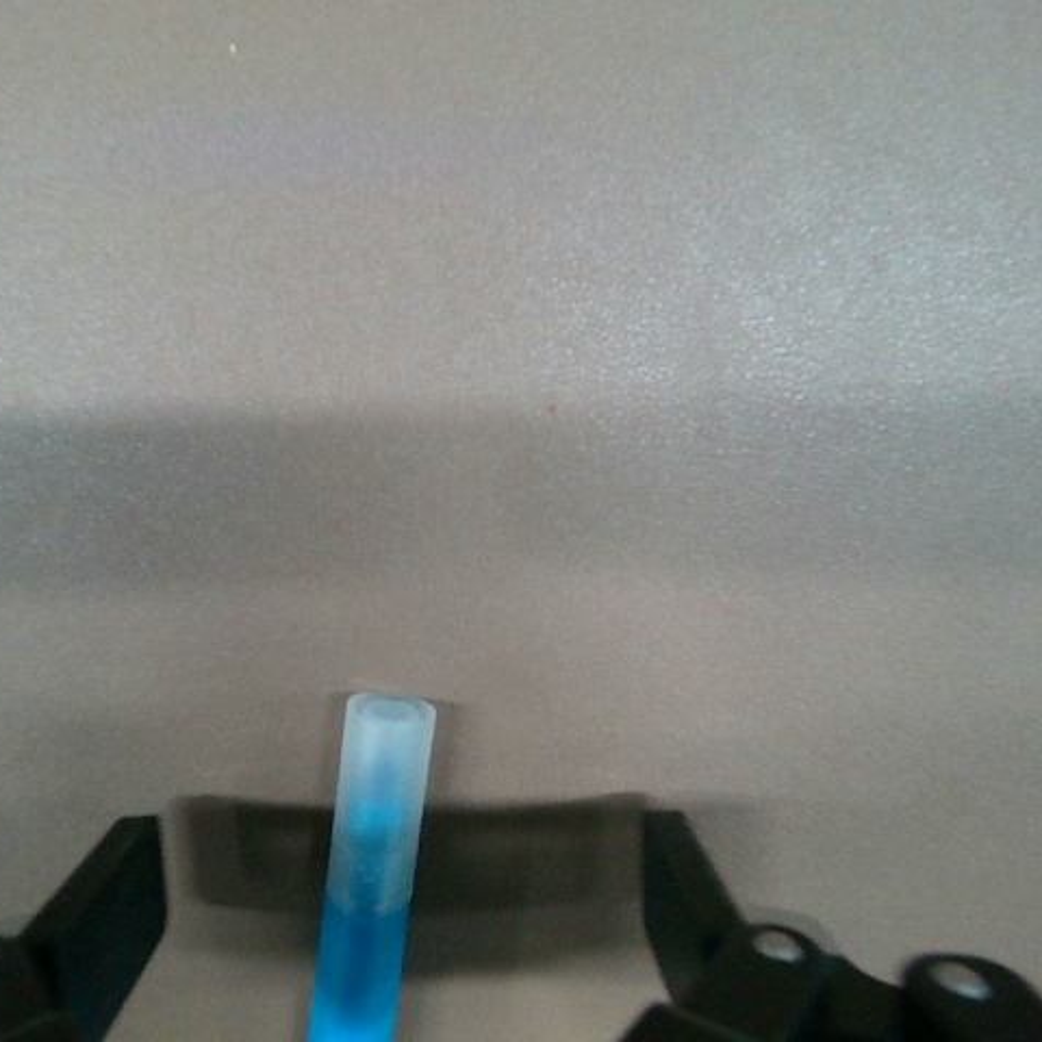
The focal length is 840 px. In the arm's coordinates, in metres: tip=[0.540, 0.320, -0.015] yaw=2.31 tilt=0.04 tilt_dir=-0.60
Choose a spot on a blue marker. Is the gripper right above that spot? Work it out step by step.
Blue marker: pixel (376, 858)
Going straight down, the gripper lands at: (403, 830)
Error right in the picture ≈ -0.003 m
Error up in the picture ≈ 0.006 m (measured in the arm's xy plane; from this camera angle, the point appears below the landing spot)
Picture right, in the arm's axes = (cos(yaw), sin(yaw)) = (cos(2.31), sin(2.31)) = (-0.674, 0.739)
Picture up, in the arm's axes = (-sin(yaw), cos(yaw)) = (-0.739, -0.674)
Move = error right * picture right + error up * picture up = -0.003 * (-0.674, 0.739) + 0.006 * (-0.739, -0.674) = (-0.002, -0.006) m
New position = tip + move = (0.540, 0.320) + (-0.002, -0.006) = (0.538, 0.314) m
Distance to move = sqrt((-0.002)^2 + (-0.006)^2) = 0.006 m
Lined up (within 0.02 m)? 0.006 < 0.02, so yes
